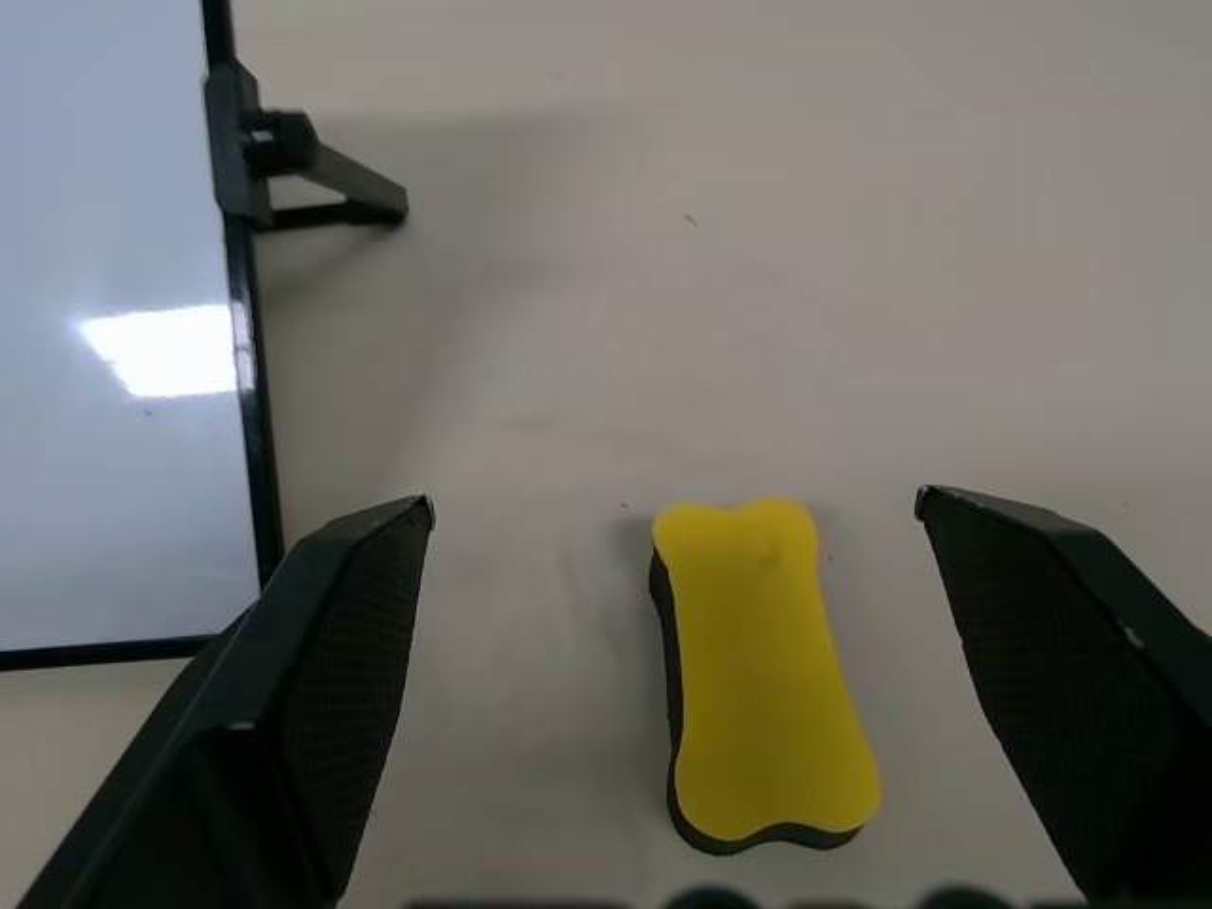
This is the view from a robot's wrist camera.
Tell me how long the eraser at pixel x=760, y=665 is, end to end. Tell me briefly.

The overall length of the eraser at pixel x=760, y=665 works out to 74 mm.

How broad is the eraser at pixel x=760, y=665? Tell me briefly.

The eraser at pixel x=760, y=665 is approximately 39 mm in width.

